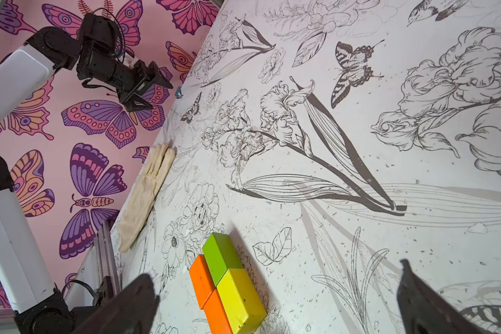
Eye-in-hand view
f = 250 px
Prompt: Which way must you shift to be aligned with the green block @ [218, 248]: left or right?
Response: left

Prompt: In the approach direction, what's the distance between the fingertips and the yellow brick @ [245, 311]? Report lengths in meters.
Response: 0.104

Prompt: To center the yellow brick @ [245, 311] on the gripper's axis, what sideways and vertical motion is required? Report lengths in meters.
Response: 0.032 left / 0.181 down

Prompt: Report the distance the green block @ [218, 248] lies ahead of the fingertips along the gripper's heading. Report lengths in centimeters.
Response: 17.7

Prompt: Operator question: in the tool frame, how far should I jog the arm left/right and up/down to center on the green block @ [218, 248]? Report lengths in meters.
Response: 0.076 left / 0.173 down

